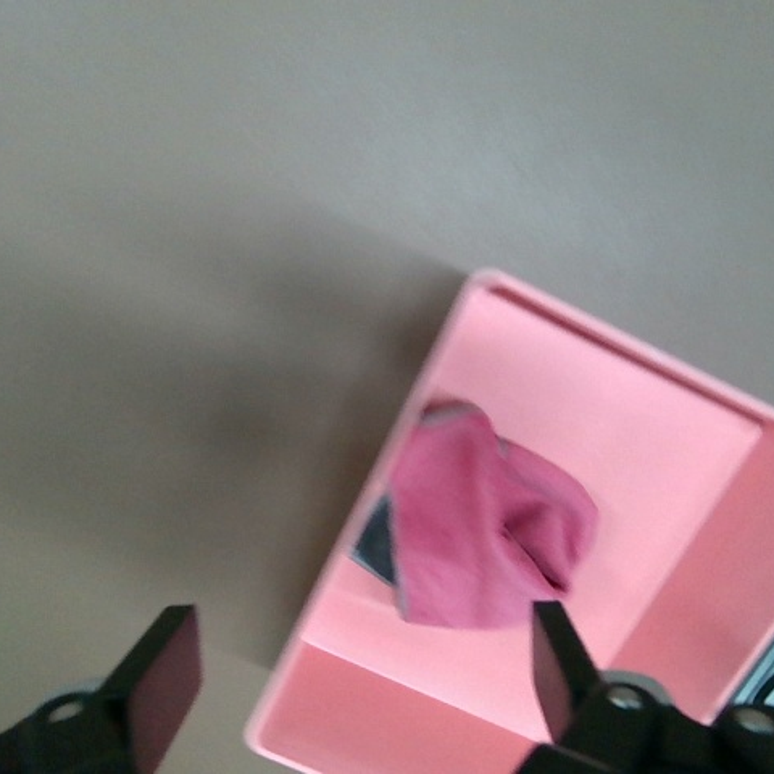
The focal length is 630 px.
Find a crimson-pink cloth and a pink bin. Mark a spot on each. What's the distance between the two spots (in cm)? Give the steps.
Crimson-pink cloth: pixel (492, 524), depth ≈ 38.2 cm
Pink bin: pixel (729, 500), depth ≈ 42.1 cm
Gap across the image ≈ 16.7 cm
Depth gap = 42.1 - 38.2 = 3.9 cm
Total distance = √(gap across the image² + depth gap²) = √(16.7² + 3.9²) = 17.1 cm
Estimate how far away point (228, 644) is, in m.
0.47
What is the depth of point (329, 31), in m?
0.37
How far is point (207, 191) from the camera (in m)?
0.39
